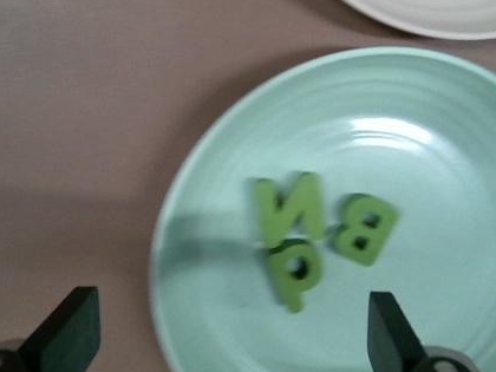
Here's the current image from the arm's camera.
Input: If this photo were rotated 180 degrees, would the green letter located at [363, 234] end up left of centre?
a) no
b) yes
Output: b) yes
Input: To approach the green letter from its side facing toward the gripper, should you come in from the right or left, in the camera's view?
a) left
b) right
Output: a) left
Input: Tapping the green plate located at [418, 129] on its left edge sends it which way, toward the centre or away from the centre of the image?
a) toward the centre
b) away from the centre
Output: b) away from the centre
